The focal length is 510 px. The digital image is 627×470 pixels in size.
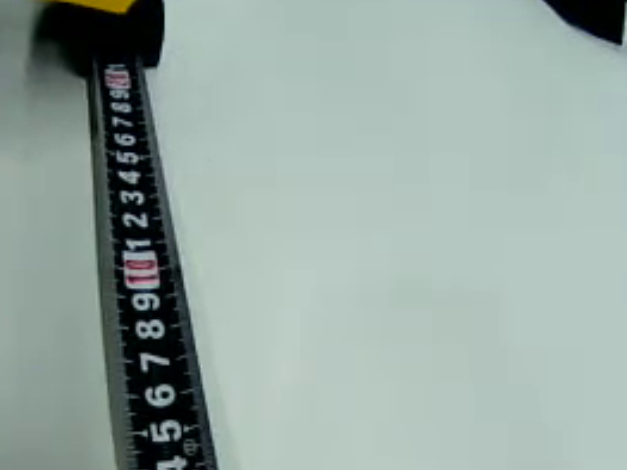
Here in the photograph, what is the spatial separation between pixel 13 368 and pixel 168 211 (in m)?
0.070

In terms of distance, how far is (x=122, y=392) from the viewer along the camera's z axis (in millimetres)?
120

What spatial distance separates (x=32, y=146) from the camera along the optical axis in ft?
0.585

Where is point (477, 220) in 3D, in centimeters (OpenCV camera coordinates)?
(6.7, -0.8, 19.9)

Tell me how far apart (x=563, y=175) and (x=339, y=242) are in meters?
0.137

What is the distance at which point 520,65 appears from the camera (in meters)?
0.290

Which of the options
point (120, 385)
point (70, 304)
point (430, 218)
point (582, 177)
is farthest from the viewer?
point (582, 177)

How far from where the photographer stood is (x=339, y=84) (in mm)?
230

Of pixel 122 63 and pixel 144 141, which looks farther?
pixel 122 63

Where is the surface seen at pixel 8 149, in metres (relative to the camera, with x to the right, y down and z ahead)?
(-0.118, -0.041, 0.176)

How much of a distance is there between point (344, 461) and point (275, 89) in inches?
6.13

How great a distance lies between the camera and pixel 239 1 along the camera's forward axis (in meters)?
0.265

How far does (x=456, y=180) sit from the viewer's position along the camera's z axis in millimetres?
209

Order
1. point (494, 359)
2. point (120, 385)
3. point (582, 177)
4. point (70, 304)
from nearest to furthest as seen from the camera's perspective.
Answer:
1. point (120, 385)
2. point (70, 304)
3. point (494, 359)
4. point (582, 177)

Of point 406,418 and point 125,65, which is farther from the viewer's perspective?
point 125,65

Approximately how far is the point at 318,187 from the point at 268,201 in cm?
2.1

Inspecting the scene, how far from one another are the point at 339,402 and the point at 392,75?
6.58 inches

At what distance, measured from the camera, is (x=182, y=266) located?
158mm

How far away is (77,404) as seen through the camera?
0.411 feet

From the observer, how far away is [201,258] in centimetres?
16.1

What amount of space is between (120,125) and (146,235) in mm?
53

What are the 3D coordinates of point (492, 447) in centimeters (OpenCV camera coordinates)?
(6.0, 6.3, 14.5)
